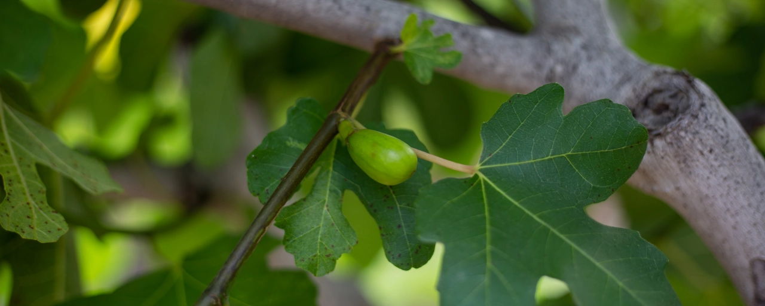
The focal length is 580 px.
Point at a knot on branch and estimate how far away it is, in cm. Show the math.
Pixel: (664, 100)
Edges: (642, 123), (689, 75)
Size in pixels = √((689 - 642)² + (123 - 75)²) = 67 px
Physical size ≈ 2.8 cm
Depth = focal length × physical size / size in pixels = 580 × 2.8 / 67 = 24.2 cm
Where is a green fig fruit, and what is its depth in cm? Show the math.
Pixel: (379, 153)
Edges: (337, 128), (411, 174)
Size in pixels = √((411 - 337)² + (174 - 128)²) = 87 px
Physical size ≈ 3.1 cm
Depth = focal length × physical size / size in pixels = 580 × 3.1 / 87 = 20.7 cm
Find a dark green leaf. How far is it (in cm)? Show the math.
Pixel: (325, 195)
Edges: (259, 146), (429, 258)
Size in pixels = √((429 - 259)² + (258 - 146)²) = 204 px
Physical size ≈ 7.9 cm
Depth = focal length × physical size / size in pixels = 580 × 7.9 / 204 = 22.5 cm
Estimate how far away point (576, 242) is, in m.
0.20
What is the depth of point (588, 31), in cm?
29.1
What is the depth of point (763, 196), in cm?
22.3
